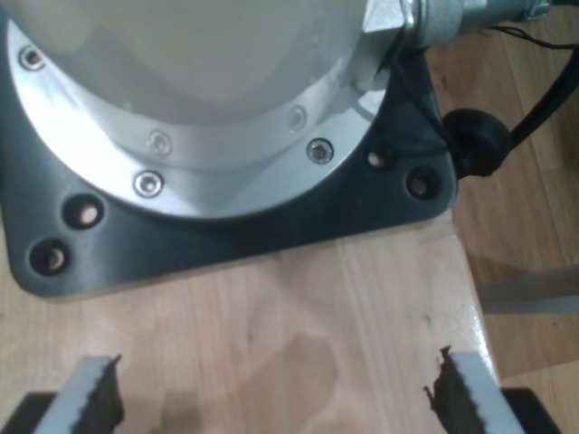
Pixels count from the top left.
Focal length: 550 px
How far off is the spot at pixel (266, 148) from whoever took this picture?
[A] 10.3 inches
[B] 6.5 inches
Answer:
B
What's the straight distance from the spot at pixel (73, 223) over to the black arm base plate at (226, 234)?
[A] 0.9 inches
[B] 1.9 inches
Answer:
B
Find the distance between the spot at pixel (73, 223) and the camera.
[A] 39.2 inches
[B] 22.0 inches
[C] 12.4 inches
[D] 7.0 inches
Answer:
D
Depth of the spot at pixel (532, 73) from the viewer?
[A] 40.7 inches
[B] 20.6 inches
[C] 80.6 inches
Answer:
A
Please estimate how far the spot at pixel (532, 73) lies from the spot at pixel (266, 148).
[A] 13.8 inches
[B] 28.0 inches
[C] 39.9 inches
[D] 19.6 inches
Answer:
C
